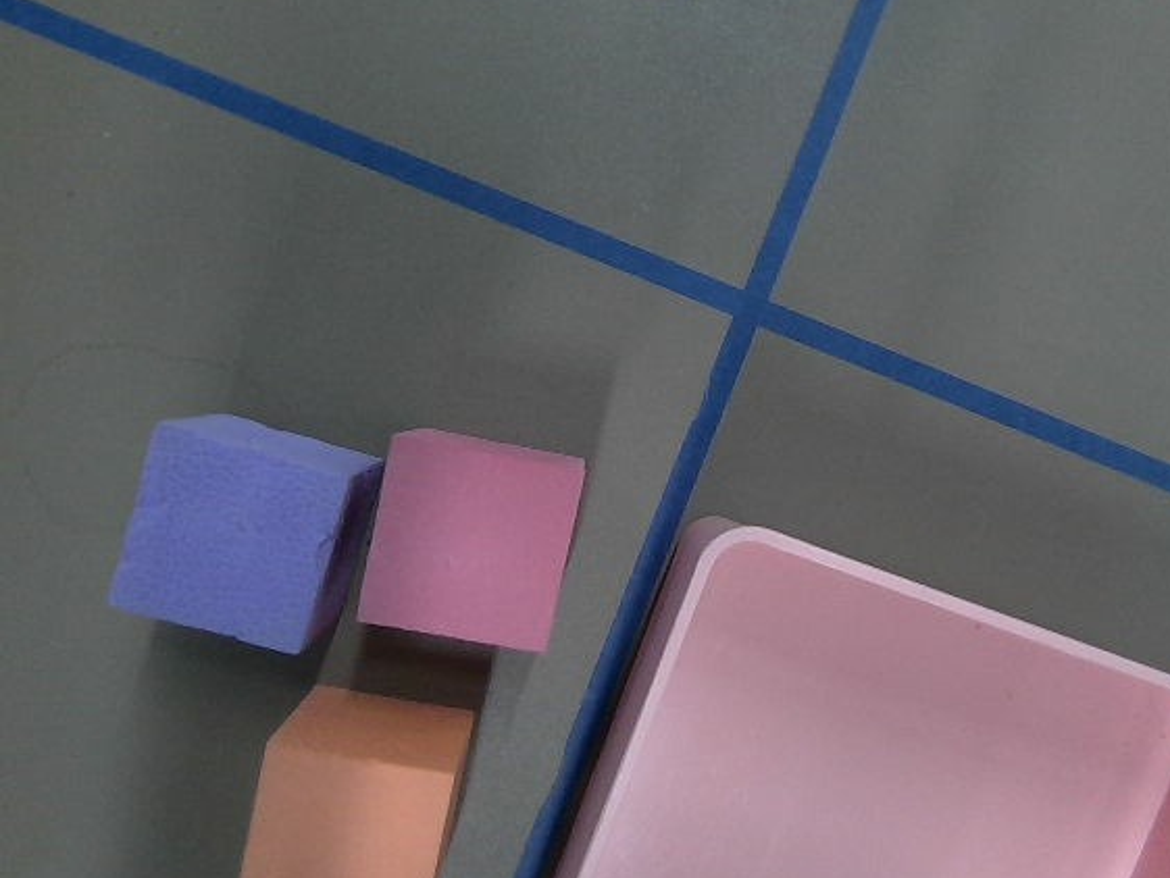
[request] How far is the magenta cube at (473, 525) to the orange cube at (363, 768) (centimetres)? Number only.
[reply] 8.5
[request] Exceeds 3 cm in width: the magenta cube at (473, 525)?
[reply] Yes
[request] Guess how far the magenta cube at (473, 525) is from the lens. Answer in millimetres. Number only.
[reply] 296
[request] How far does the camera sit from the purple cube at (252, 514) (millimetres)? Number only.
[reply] 290
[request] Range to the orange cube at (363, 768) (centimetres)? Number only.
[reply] 30.1
